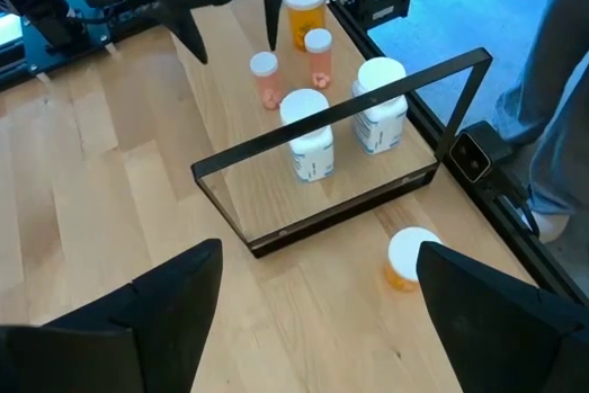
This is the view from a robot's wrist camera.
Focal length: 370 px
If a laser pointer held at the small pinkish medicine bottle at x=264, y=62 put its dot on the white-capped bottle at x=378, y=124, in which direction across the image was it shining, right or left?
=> right
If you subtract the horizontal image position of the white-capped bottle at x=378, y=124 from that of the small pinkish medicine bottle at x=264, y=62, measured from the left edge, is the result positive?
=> no
